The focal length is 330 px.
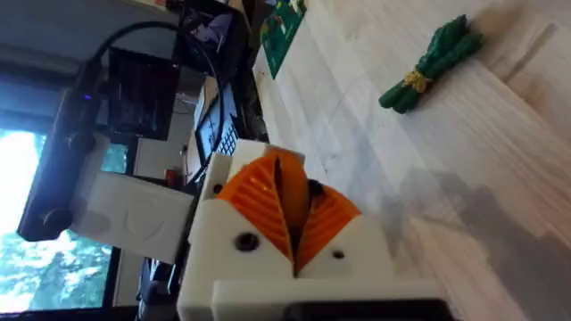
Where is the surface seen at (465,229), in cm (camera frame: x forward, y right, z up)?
(25.7, 13.8, -5.8)

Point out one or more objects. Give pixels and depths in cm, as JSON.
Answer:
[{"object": "dark-green vegetable", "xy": [432, 61], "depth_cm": 28.6}]

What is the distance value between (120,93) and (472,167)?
185.7 centimetres

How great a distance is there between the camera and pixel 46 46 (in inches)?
93.62

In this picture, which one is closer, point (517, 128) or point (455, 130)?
point (517, 128)

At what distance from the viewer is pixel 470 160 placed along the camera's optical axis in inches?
10.28

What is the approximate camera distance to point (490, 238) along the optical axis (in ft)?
0.781

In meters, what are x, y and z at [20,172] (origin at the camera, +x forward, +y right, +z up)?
(2.520, -2.082, -0.132)

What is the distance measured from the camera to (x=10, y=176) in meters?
2.485

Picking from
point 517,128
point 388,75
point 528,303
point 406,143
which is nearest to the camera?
point 528,303

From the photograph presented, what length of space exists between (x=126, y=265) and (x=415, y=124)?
2811mm

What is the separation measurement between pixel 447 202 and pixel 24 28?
9.949ft

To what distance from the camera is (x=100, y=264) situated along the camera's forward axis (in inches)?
99.71

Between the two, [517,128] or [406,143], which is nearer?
[517,128]

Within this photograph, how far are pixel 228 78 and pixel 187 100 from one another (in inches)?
32.88

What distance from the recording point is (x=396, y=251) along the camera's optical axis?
1.041 ft

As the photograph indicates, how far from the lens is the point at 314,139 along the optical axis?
0.498m

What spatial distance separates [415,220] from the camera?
0.992 ft
